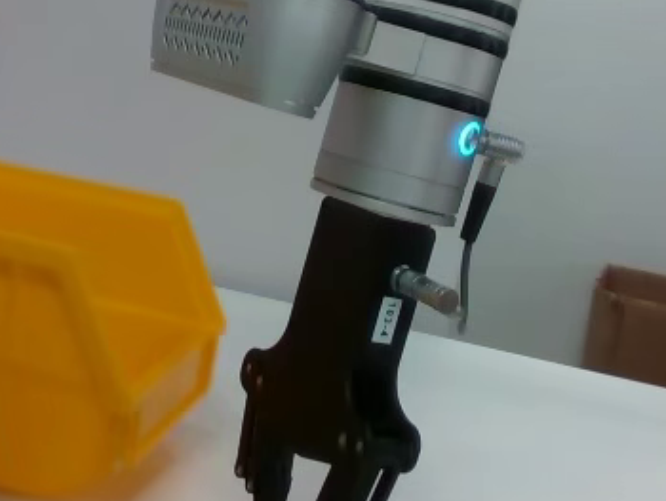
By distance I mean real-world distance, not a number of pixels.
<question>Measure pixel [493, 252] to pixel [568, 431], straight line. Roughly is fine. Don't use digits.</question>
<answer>two hundred ten centimetres</answer>
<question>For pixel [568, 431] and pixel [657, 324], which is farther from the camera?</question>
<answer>pixel [657, 324]</answer>
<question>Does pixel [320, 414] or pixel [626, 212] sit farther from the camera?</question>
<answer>pixel [626, 212]</answer>
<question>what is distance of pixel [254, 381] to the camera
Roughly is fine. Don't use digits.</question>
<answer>forty-five centimetres</answer>
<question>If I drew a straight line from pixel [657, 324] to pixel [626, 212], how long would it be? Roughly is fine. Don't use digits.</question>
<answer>thirty-seven centimetres</answer>
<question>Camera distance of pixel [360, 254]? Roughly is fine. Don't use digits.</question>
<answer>forty-two centimetres</answer>
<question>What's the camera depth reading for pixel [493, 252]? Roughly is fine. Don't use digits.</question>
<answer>two hundred eighty centimetres</answer>
